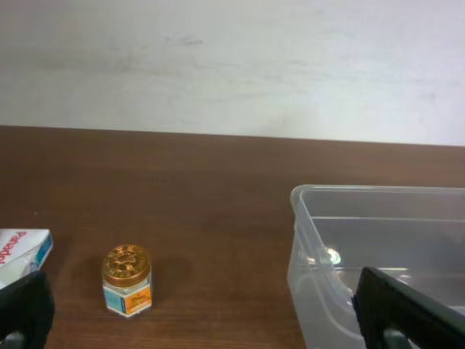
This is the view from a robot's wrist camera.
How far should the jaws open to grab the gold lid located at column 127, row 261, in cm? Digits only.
3.9

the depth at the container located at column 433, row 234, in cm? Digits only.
30.7

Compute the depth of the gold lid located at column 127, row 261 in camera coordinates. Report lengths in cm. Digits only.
26.2

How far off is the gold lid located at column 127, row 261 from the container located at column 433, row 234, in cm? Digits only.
29.4

